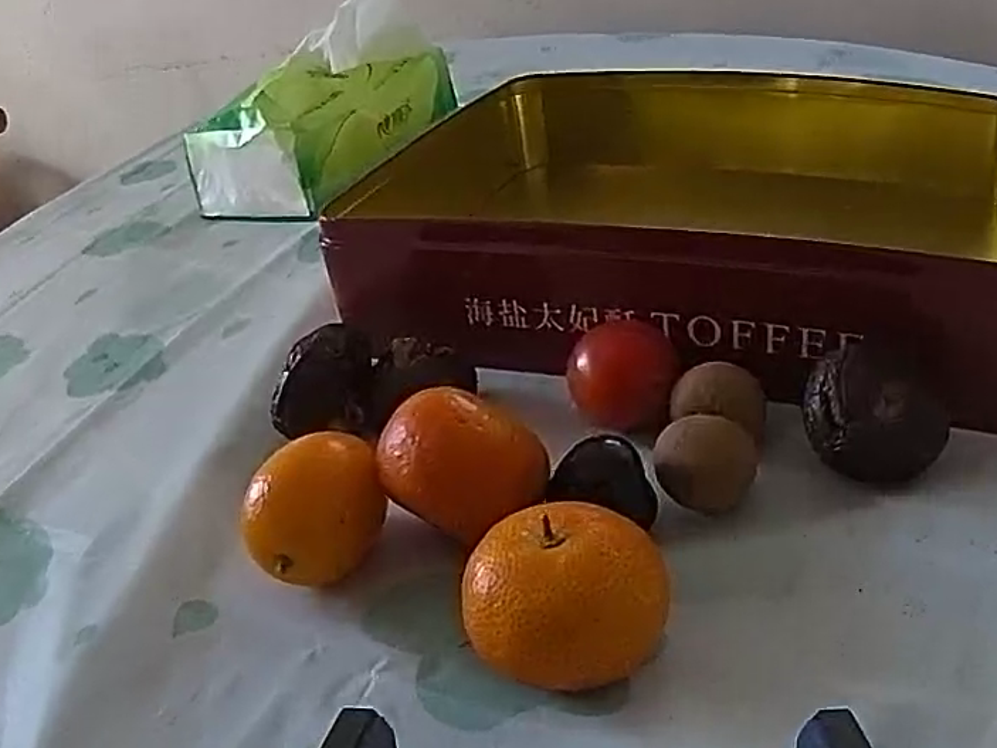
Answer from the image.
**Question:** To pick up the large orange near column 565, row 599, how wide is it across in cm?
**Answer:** 4.1 centimeters

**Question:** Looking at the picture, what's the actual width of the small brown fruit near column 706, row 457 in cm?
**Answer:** 2.5 centimeters

